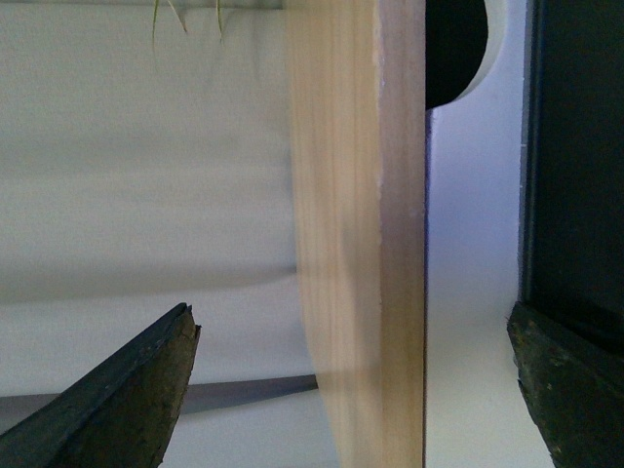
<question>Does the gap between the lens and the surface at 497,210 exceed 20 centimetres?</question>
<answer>no</answer>
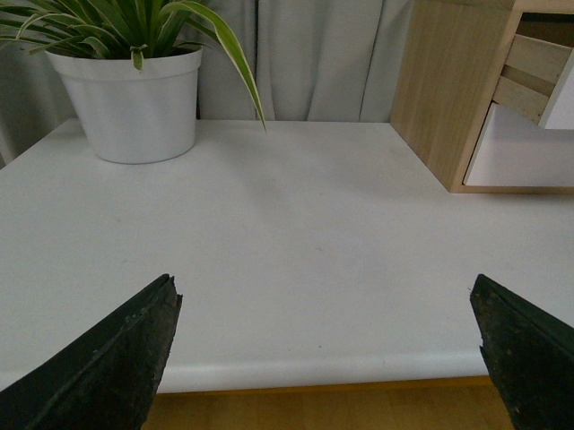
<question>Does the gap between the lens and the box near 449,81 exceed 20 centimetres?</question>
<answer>yes</answer>
